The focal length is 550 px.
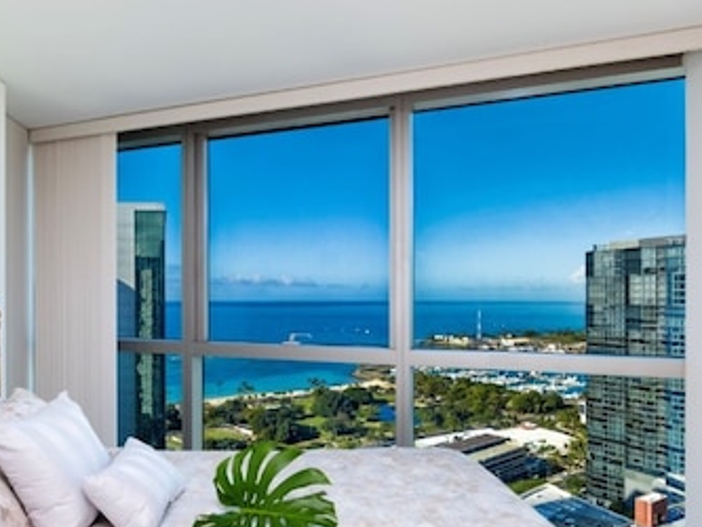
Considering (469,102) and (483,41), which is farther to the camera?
(469,102)

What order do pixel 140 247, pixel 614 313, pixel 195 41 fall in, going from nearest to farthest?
1. pixel 195 41
2. pixel 614 313
3. pixel 140 247

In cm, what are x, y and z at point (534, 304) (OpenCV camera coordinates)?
(95, 24, 301)

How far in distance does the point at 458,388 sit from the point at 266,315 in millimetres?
1207

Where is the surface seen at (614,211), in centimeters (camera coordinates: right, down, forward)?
(130, -23, 298)

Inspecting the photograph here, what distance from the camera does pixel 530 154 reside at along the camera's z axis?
3175 millimetres

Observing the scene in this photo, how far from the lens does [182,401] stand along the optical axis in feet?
11.1

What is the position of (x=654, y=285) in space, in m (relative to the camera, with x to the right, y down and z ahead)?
(1.45, 0.14, 2.86)

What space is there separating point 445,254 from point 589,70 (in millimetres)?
1063

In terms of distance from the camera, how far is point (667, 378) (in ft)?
8.89

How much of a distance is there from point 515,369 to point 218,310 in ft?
5.87

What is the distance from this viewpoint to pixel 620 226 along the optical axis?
9.71 feet

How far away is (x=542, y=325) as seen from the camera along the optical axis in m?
2.97

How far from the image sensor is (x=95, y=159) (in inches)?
132

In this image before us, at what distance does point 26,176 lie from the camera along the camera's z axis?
3398 millimetres

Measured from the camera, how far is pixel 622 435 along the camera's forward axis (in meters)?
2.84

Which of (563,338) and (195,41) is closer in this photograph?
(195,41)

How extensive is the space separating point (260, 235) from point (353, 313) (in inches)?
30.9

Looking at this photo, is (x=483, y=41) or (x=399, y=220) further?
(x=399, y=220)

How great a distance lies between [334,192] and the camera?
337cm

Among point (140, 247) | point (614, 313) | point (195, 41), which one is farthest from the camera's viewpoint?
point (140, 247)

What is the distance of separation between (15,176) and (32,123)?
0.34m

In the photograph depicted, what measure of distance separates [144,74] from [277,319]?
1.49 metres
